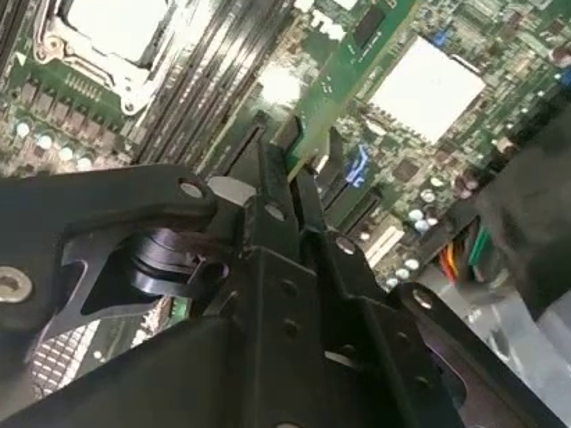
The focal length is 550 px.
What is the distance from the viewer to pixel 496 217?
282 mm

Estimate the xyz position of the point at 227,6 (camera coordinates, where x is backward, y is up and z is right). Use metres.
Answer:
(-0.278, 0.106, -0.030)

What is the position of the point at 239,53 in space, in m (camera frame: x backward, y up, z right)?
(-0.291, 0.086, -0.025)

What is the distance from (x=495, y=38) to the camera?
0.938 ft

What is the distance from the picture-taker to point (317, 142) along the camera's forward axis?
152 millimetres

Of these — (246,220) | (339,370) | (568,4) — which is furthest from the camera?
(568,4)

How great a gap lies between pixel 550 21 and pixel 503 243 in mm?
114

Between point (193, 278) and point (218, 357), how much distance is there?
0.035m

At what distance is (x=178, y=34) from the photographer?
285 millimetres

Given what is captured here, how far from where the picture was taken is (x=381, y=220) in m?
0.344

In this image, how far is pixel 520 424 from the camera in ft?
0.332

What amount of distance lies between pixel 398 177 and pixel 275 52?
102 mm

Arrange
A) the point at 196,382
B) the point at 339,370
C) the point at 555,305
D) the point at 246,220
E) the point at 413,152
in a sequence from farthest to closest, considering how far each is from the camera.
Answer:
the point at 413,152 > the point at 555,305 > the point at 246,220 > the point at 339,370 > the point at 196,382

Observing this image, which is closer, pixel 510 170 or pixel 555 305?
pixel 555 305

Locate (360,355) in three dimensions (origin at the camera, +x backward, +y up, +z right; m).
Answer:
(-0.100, -0.025, 0.013)

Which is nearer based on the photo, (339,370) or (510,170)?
(339,370)

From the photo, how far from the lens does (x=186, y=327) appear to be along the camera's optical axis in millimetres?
86

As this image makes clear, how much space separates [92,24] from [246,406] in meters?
0.263

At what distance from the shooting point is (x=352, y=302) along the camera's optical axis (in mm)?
109

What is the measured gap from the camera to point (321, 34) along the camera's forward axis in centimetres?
28.7

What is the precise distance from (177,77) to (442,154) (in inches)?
6.11

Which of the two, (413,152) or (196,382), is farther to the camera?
(413,152)

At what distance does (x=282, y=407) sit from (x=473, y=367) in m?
0.055
